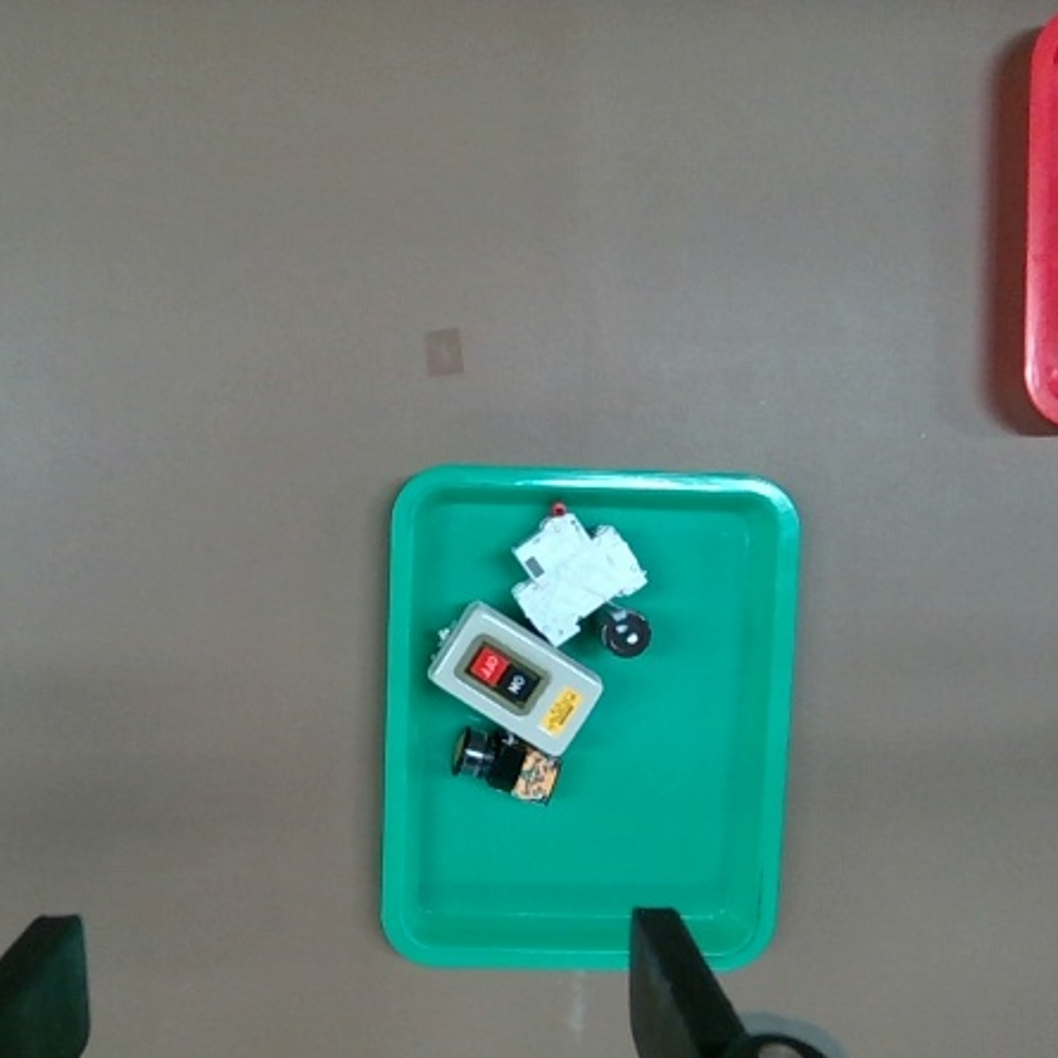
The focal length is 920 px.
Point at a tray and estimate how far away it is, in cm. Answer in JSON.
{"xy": [664, 819], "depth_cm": 63.1}
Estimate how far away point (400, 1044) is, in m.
0.645
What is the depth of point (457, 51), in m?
0.588
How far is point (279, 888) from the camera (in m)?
0.633
